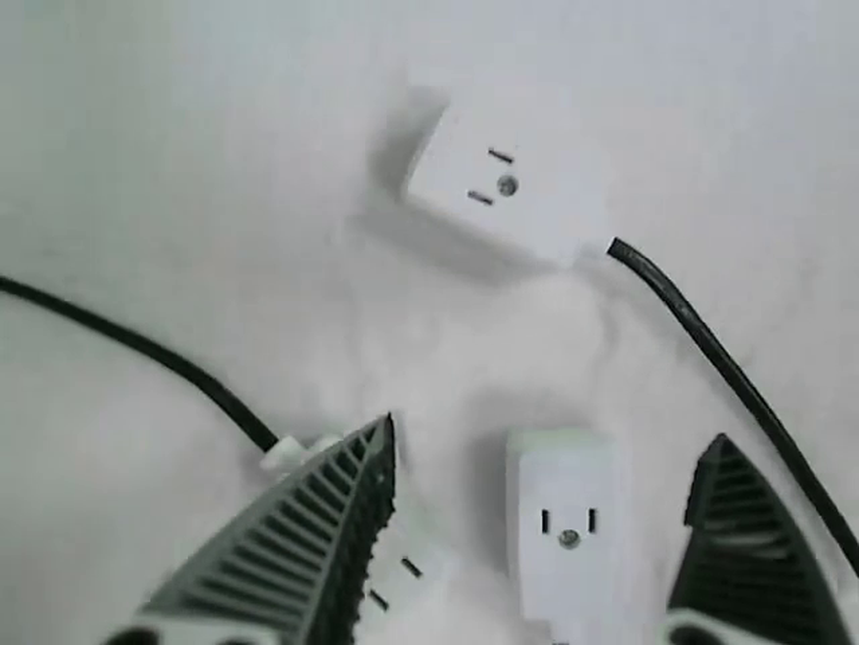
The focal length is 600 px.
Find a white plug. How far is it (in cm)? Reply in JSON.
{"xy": [559, 469], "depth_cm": 15.8}
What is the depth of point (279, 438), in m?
0.176
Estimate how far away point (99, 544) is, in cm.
17.4
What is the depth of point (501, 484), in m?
0.177
